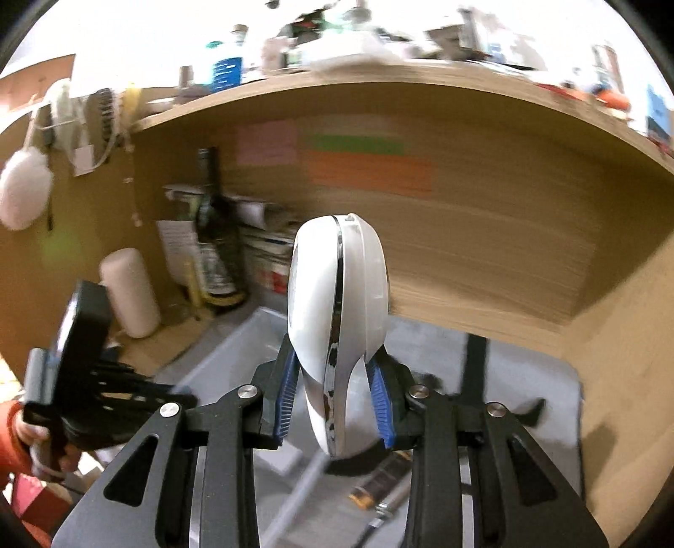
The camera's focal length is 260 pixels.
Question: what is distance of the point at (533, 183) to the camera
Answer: around 0.281 meters

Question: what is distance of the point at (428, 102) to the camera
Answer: around 0.202 meters

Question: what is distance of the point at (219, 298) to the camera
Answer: around 0.389 meters

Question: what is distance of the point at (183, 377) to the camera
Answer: around 0.307 meters

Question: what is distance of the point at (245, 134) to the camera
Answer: around 0.452 meters

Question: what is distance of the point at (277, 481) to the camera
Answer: around 0.202 meters

